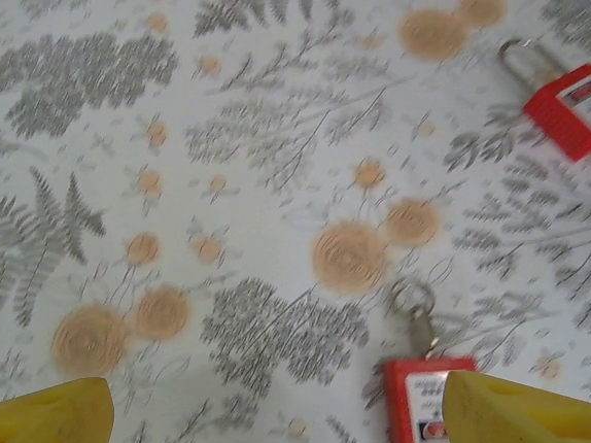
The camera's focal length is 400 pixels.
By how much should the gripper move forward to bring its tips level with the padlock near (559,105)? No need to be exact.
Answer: ~17 cm
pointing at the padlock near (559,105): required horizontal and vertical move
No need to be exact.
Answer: Right 16 cm, then up 5 cm
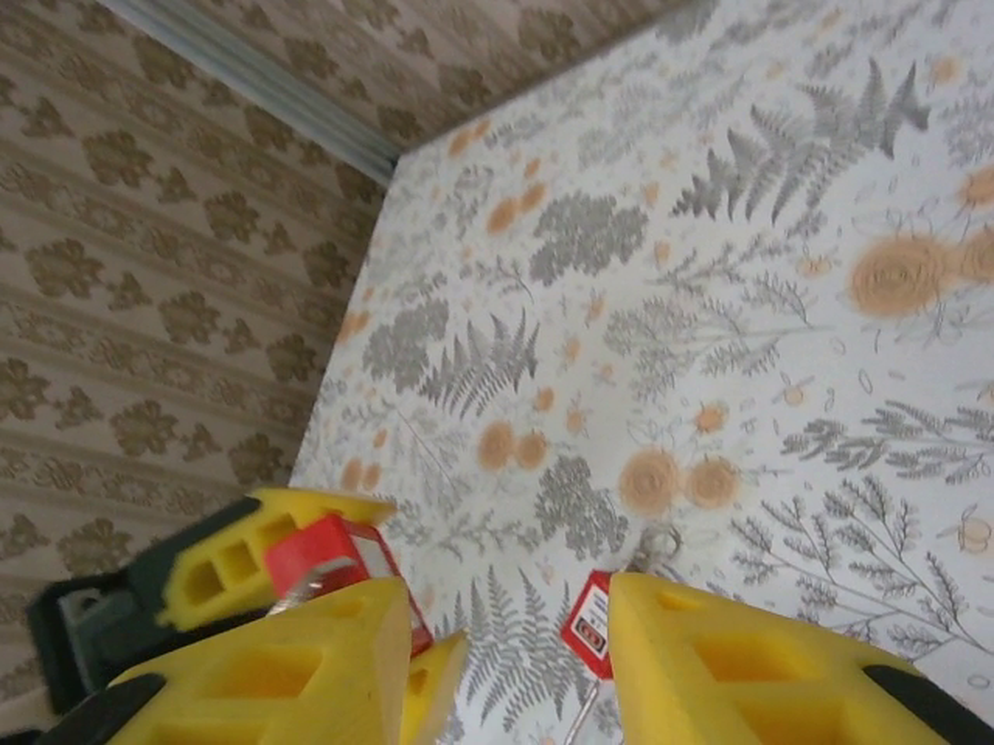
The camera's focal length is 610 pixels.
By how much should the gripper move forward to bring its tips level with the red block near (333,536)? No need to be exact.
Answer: ~5 cm
